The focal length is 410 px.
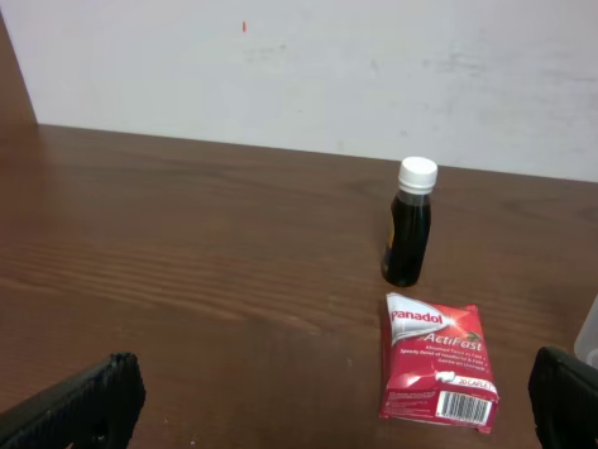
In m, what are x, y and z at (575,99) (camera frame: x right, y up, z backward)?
(0.355, 0.161, -0.499)

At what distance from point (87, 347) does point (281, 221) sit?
0.22 meters

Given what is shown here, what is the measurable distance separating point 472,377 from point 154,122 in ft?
1.88

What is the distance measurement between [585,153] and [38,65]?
79.9cm

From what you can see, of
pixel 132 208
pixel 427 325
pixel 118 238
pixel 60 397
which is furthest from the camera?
pixel 132 208

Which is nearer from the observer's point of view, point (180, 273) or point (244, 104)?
point (180, 273)

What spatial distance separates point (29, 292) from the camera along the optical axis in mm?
354

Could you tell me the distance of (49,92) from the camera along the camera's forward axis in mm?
655

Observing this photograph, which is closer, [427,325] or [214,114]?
[427,325]

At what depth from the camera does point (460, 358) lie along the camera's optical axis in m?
0.25

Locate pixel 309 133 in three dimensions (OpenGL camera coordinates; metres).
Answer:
(0.016, 0.133, -0.603)

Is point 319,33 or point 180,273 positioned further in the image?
point 319,33

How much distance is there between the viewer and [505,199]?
1.669 ft

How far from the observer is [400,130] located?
1.875 ft

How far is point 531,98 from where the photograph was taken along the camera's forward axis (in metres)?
0.51

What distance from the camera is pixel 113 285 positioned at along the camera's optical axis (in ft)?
1.19

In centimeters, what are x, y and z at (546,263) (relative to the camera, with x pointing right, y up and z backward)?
(25.1, -4.0, -39.7)

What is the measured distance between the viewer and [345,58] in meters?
0.53

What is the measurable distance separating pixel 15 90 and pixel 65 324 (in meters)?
0.50

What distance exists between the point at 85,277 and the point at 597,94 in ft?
2.02

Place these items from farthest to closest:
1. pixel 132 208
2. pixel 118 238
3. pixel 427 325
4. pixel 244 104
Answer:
pixel 244 104 → pixel 132 208 → pixel 118 238 → pixel 427 325

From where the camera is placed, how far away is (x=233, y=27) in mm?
544

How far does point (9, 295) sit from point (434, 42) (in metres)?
0.52
